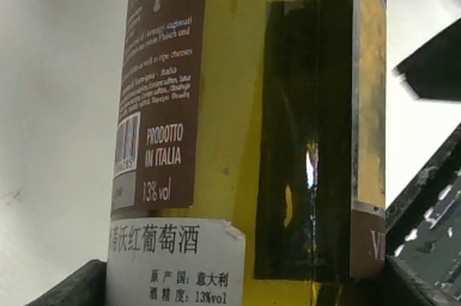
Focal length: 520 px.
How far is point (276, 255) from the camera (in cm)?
10.5
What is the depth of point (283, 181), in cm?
10.8
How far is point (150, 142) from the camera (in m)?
0.116
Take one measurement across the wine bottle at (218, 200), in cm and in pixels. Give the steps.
Actual size: about 6.4 cm
Endpoints: (113, 199), (384, 204)
Apparent size = sqrt((384 - 113)^2 + (204 - 199)^2) = 271 px
